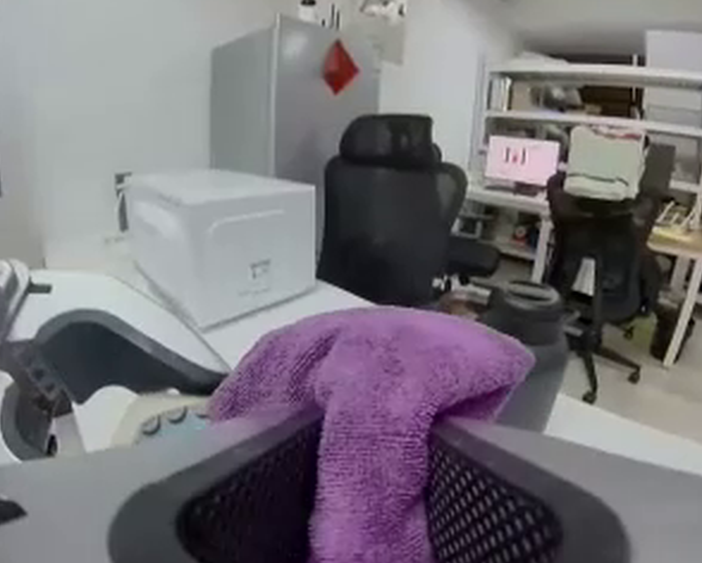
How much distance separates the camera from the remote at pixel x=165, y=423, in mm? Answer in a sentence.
Measured from the camera, the remote at pixel x=165, y=423 is 140 mm away.
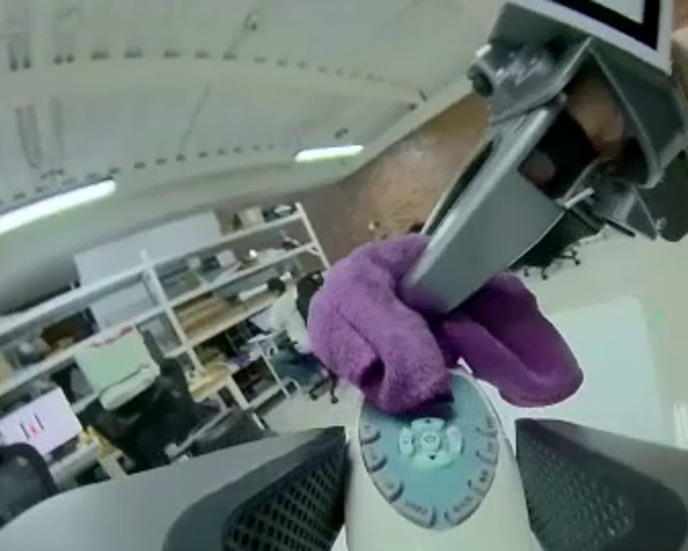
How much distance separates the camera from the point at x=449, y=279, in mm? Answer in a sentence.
Measured from the camera, the point at x=449, y=279 is 108 mm away.
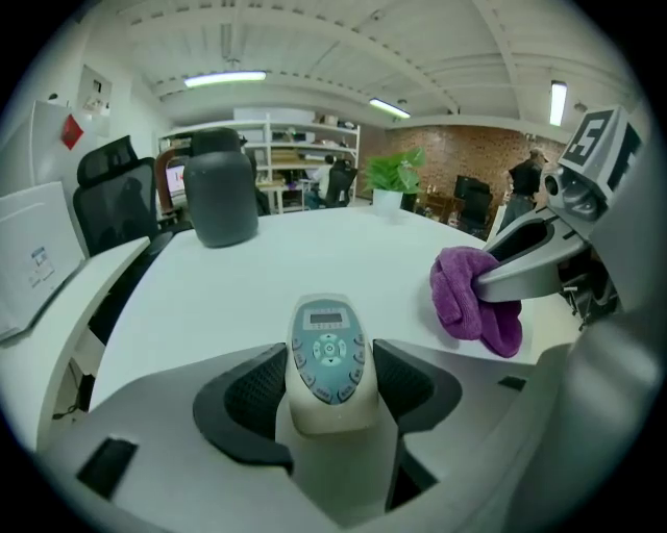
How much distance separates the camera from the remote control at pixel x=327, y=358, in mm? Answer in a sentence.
Measured from the camera, the remote control at pixel x=327, y=358 is 93 mm away.
